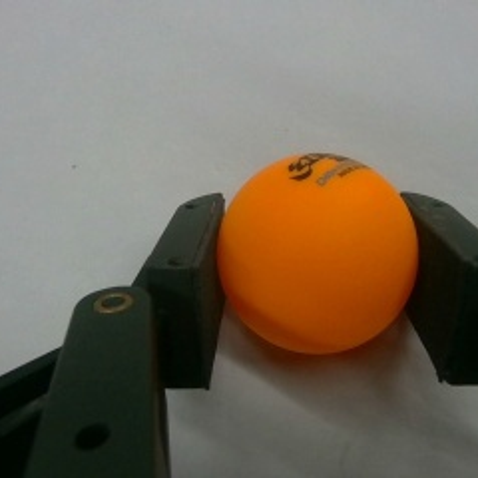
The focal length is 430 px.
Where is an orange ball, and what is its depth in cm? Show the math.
Location: (317, 249)
Opposite edges: (317, 154), (317, 353)
Span in pixels = 353 - 154 = 199 px
Physical span ≈ 3.9 cm
Depth = focal length · physical span / span in pixels = 430 · 3.9 / 199 = 8.4 cm
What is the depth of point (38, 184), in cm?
12.0
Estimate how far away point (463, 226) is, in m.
0.083
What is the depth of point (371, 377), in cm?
9.9
